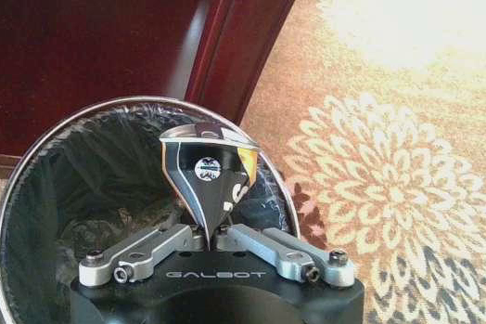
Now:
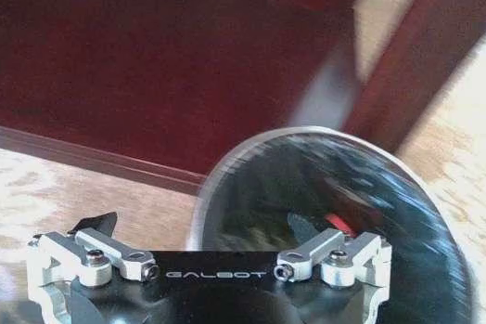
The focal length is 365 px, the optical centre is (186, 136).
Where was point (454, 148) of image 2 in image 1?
[309, 108]
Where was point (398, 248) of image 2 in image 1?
[243, 213]
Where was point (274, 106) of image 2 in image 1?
[133, 79]
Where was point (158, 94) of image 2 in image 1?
out of view
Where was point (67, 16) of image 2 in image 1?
out of view
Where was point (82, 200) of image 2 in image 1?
out of view
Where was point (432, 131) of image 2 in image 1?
[290, 94]
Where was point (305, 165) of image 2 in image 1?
[145, 139]
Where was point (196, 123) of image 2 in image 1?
[44, 103]
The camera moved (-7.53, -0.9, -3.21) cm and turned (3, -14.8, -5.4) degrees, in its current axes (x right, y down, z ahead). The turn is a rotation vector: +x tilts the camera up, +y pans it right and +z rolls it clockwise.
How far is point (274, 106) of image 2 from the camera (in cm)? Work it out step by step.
Match in image 1: (133, 79)
Lens distortion: small
Without the rotation = (133, 79) rotated by (-3, 14.8, 5.4) degrees = (232, 98)
Parallax in x = 232 − 274 = -42 px
Pixels from centre = 232 − 186 = 46 px
Depth = (focal length × move right − pixels from centre × move ahead) / parallax = (365 × (-7.53) − 46 × (-3.21)) / (-42) = (-2748.45 − (-147.66)) / (-42) = -2600.79 / (-42) = 61.9 cm
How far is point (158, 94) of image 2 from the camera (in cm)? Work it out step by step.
Match in image 1: out of view, so can't triangulate
Estimated depth ≈ 60.9 cm
